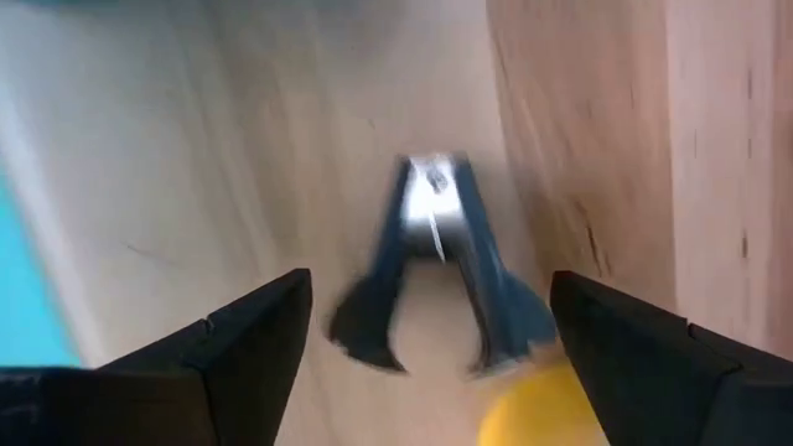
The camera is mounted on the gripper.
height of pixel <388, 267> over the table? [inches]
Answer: Approx. 0.7 inches
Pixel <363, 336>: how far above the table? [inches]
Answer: Approx. 0.8 inches
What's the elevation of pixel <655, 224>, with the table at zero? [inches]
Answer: Approx. 0.0 inches
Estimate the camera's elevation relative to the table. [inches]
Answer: Approx. 4.5 inches
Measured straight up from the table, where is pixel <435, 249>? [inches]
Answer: Approx. 0.7 inches
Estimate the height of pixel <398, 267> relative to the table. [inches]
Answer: Approx. 0.7 inches
